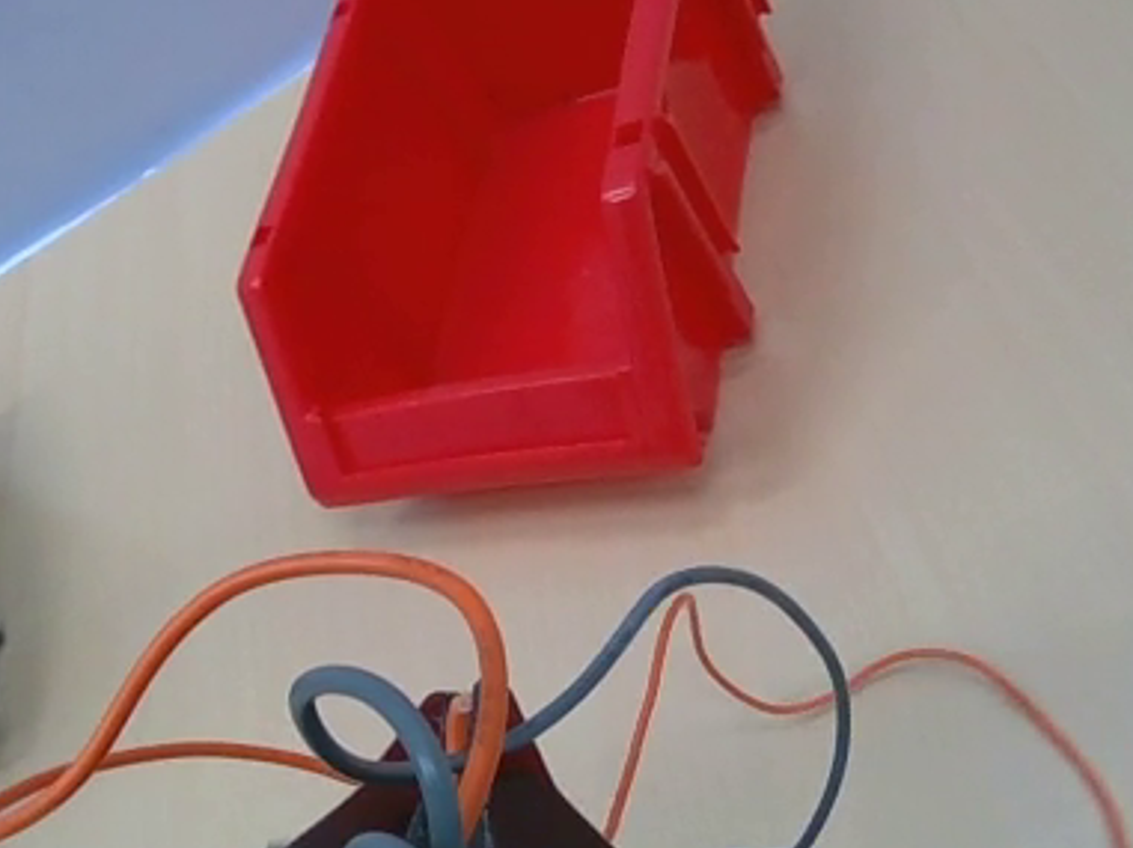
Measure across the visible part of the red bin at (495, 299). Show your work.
Actual size ≈ 14.0 cm
Edge pixels: (270, 197), (749, 146)
Size in pixels = √((749 − 270)² + (197 − 146)²) = 482 px
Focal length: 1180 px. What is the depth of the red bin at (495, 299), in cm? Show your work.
Depth = focal length × actual size ÷ size in pixels = 1180 × 14.0 ÷ 482 = 34.3 cm
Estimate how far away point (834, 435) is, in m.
0.297
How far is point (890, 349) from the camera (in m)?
0.301
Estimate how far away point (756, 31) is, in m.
0.330
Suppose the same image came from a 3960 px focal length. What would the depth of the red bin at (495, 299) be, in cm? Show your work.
Depth = focal length × actual size ÷ size in pixels = 3960 × 14.0 ÷ 482 = 115.0 cm
